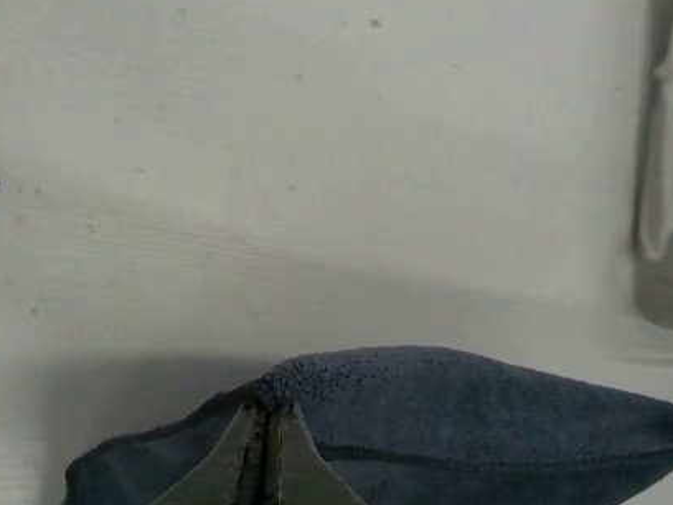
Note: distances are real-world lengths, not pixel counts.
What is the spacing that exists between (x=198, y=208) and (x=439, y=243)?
17.2 centimetres

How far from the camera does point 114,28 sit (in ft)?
1.101

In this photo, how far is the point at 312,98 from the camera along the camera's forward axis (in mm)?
396

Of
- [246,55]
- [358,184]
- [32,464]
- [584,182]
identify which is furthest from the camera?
[584,182]

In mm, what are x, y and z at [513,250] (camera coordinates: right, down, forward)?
(130, -1, 482)

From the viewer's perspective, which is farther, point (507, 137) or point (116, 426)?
point (507, 137)

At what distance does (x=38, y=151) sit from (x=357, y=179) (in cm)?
18.7

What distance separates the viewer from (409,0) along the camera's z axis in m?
0.439

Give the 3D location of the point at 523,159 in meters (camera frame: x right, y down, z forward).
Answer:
(0.139, -0.068, 0.491)

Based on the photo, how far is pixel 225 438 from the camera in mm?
116

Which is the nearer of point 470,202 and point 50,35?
point 50,35

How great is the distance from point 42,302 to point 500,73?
35.0 centimetres

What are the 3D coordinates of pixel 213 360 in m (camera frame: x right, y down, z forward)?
(-0.069, 0.060, 0.354)

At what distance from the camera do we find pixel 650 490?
563 millimetres

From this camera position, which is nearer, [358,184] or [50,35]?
[50,35]

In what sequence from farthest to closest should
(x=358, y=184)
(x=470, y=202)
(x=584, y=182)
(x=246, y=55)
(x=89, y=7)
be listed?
(x=584, y=182), (x=470, y=202), (x=358, y=184), (x=246, y=55), (x=89, y=7)

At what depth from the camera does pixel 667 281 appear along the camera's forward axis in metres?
0.553

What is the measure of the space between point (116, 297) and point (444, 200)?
23.1 centimetres

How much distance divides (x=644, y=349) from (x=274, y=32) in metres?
0.411

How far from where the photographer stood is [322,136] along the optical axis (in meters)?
0.399

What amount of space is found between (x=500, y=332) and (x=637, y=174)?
8.15 inches

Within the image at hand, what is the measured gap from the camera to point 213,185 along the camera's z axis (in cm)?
36.0

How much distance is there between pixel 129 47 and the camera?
0.339 meters
